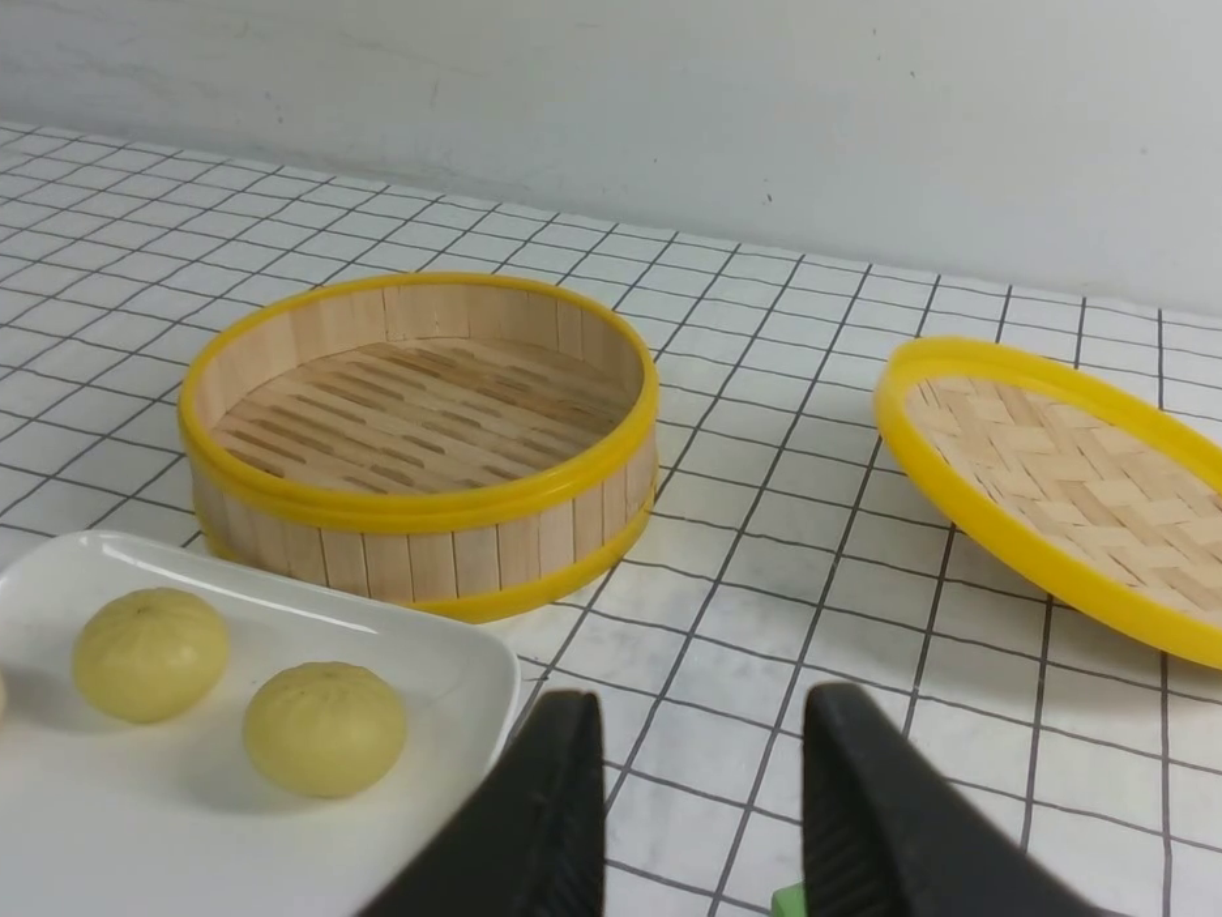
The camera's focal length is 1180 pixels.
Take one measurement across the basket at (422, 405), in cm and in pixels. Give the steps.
Real size ≈ 20.4 cm
Opposite edges: (184, 447), (654, 447)
Apparent size = 654 - 184 = 470 px
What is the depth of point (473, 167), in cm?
91.7
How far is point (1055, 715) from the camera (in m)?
0.47
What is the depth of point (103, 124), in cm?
102.9
